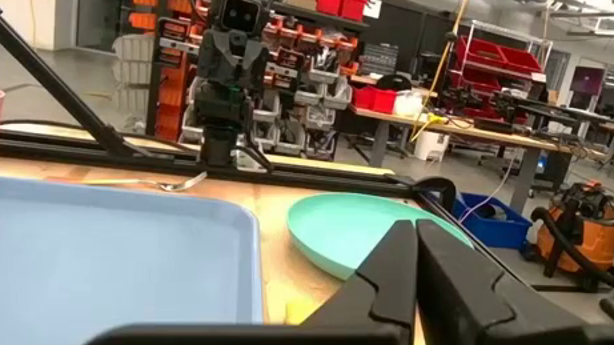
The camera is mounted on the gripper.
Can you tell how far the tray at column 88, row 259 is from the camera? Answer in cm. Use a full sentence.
The tray at column 88, row 259 is at a depth of 42.1 cm.
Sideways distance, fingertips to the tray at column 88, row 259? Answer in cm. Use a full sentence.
To line the gripper up with the tray at column 88, row 259, it needs to move 28.8 cm left.
